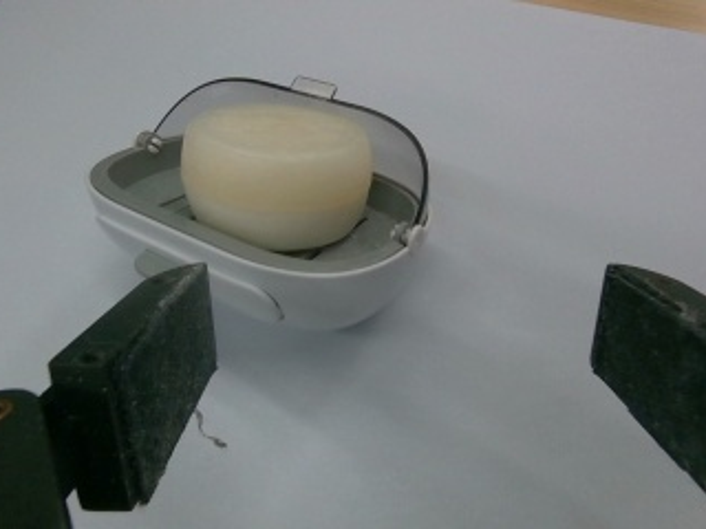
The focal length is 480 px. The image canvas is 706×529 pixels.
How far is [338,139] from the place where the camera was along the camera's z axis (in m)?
0.159

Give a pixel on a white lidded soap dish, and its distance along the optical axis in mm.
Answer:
(263, 283), 142 mm

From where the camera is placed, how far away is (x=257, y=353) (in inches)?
7.61

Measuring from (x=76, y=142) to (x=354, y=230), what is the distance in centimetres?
21.8

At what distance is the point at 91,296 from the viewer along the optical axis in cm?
22.2

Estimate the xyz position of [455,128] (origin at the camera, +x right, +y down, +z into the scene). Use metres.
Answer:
(0.053, -0.070, 0.246)

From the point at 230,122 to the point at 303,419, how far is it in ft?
0.353

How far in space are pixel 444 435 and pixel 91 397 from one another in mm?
126

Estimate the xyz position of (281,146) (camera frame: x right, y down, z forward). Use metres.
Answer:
(-0.022, -0.037, 0.152)

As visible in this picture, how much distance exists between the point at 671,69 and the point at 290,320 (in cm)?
24.2

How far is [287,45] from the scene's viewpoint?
1.033 ft

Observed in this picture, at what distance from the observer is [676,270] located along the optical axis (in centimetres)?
18.2

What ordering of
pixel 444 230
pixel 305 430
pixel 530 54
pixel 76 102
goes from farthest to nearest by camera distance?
pixel 76 102
pixel 530 54
pixel 444 230
pixel 305 430

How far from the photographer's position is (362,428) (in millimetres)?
169

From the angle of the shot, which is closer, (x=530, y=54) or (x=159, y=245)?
(x=159, y=245)

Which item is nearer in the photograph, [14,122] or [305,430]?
[305,430]

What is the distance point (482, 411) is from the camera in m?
0.166

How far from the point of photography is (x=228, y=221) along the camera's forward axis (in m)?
0.155
